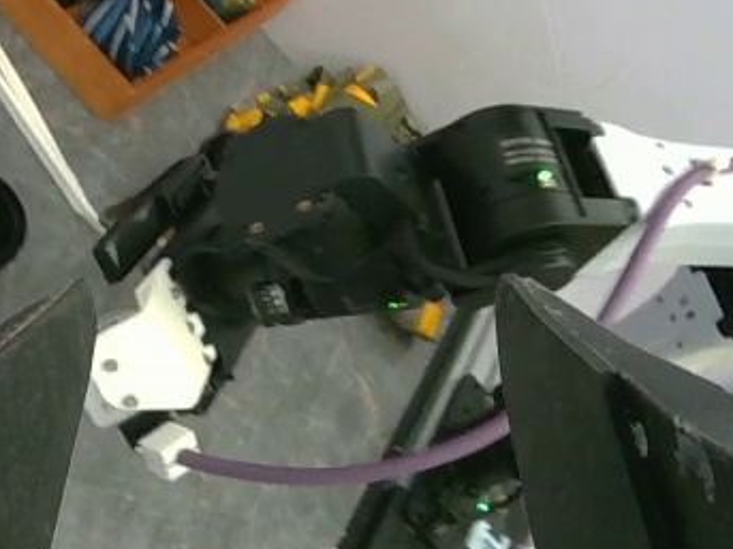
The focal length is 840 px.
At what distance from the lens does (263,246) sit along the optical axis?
32.9cm

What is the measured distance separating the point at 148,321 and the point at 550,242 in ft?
0.576

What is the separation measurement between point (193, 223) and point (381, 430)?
0.412 m

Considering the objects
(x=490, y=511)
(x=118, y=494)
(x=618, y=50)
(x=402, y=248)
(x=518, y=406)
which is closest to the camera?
(x=518, y=406)

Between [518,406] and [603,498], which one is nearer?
[603,498]

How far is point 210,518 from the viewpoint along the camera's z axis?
615mm

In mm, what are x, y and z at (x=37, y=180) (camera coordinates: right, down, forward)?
(-260, -74, 641)

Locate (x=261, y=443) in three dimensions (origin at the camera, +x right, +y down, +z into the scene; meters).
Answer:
(-0.084, 0.133, 0.678)

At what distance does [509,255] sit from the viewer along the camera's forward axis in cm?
36.1

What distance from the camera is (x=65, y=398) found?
132 mm

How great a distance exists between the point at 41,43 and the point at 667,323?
54.9 cm

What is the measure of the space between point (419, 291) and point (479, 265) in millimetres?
37

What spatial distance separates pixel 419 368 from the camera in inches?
33.79

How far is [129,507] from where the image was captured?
1.885 feet

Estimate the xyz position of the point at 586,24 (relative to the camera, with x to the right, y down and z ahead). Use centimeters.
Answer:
(22.9, -26.1, 87.2)

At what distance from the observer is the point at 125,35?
27.37 inches

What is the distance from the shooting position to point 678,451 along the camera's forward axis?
84mm

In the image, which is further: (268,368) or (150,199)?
(268,368)

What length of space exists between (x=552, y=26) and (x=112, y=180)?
491 millimetres

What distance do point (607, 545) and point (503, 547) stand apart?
75.3 centimetres

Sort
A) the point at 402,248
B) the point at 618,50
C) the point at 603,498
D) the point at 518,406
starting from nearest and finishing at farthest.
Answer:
the point at 603,498, the point at 518,406, the point at 402,248, the point at 618,50

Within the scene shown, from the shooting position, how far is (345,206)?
1.082 feet

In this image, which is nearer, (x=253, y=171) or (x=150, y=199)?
(x=253, y=171)
